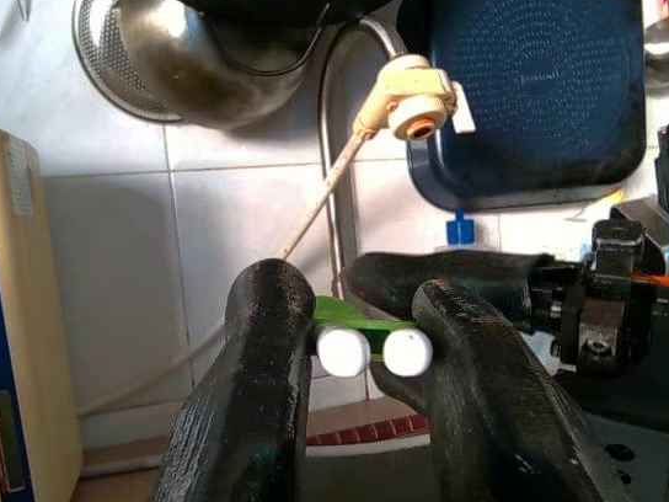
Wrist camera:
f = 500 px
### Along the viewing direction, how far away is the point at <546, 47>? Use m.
0.56m

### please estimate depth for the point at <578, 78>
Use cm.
57cm

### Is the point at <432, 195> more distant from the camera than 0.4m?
Yes

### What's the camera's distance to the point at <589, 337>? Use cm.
13cm

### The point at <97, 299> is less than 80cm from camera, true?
Yes

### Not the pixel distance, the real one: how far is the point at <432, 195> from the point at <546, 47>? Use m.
0.21m

